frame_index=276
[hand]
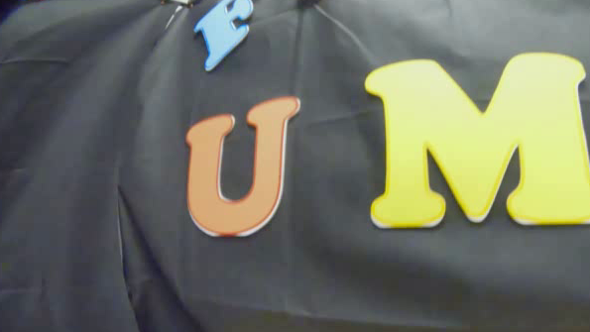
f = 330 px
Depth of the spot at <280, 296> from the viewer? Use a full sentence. The distance from the camera to the spot at <280, 296> is 54.0 centimetres.
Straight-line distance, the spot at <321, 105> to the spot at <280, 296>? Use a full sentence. The spot at <321, 105> and the spot at <280, 296> sit about 40.7 centimetres from each other.
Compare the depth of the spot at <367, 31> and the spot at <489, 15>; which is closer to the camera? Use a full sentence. Depth-wise, of the spot at <367, 31> and the spot at <489, 15>, the nearer is the spot at <489, 15>.
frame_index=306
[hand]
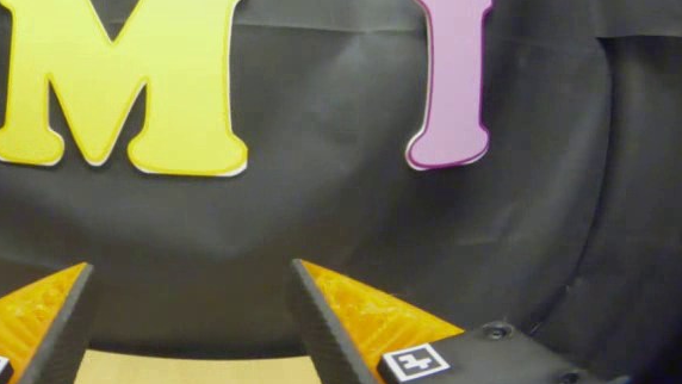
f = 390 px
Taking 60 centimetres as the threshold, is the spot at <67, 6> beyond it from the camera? no
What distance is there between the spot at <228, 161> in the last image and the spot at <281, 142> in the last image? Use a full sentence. A straight line from the spot at <228, 161> in the last image to the spot at <281, 142> in the last image would be 7.2 centimetres long.
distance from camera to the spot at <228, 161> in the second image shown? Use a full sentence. Relative to the camera, the spot at <228, 161> in the second image shown sits at a depth of 45.2 centimetres.
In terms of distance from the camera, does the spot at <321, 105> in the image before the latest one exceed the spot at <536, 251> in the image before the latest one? yes
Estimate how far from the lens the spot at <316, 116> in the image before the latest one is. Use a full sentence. The camera is separated from the spot at <316, 116> in the image before the latest one by 58.9 centimetres.
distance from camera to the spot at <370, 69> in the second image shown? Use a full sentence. The range from the camera to the spot at <370, 69> in the second image shown is 47.9 centimetres.
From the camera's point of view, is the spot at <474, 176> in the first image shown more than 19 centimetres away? yes
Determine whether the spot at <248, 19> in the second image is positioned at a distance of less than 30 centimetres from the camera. no
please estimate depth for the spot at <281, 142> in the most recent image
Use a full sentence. The spot at <281, 142> in the most recent image has a depth from the camera of 46.8 centimetres.
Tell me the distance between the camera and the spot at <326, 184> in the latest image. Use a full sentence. The camera is separated from the spot at <326, 184> in the latest image by 50.2 centimetres.
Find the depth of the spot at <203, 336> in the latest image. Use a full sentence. From the lens, the spot at <203, 336> in the latest image is about 53.4 centimetres away.
